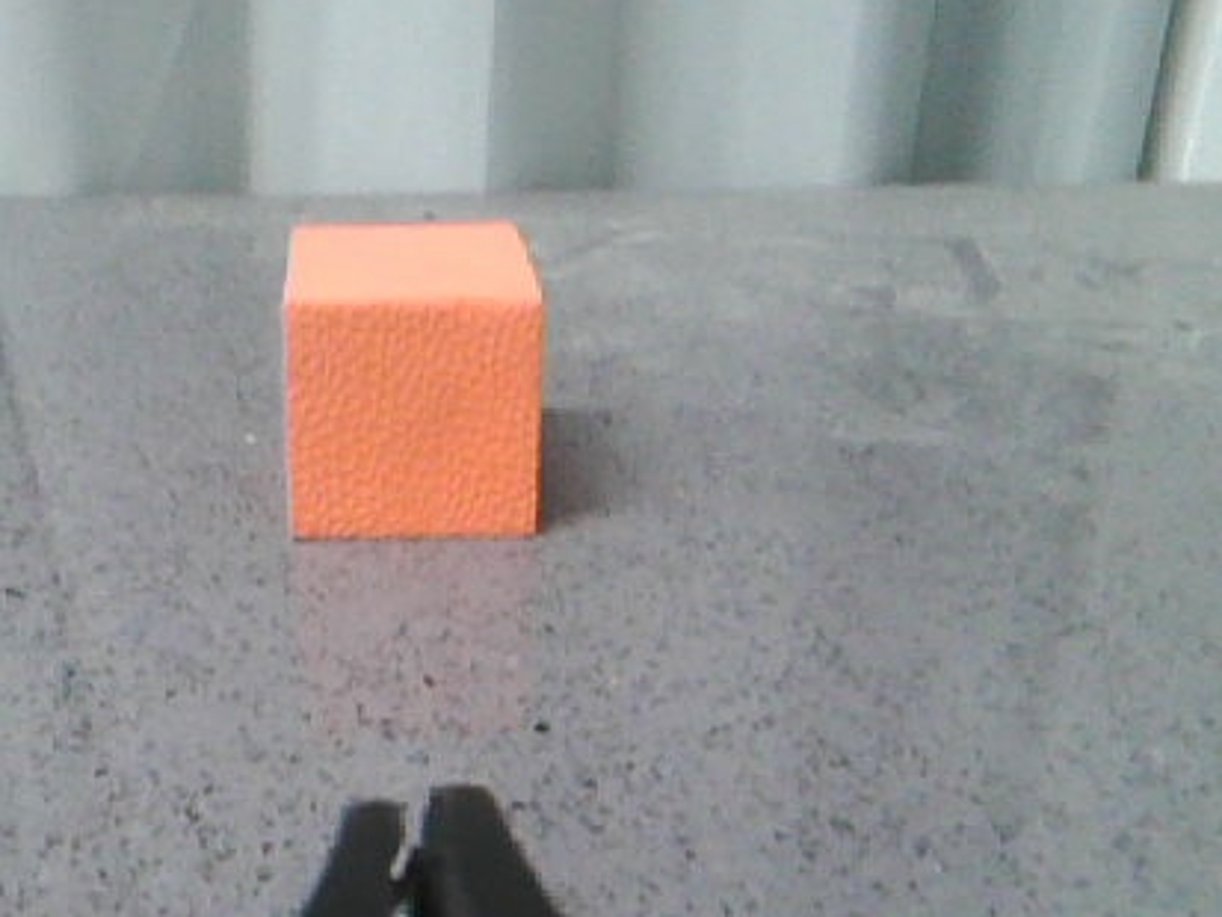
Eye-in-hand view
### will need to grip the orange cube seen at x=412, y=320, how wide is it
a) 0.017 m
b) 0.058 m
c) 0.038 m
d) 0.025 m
b)

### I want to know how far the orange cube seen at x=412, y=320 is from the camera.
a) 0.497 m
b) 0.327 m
b)

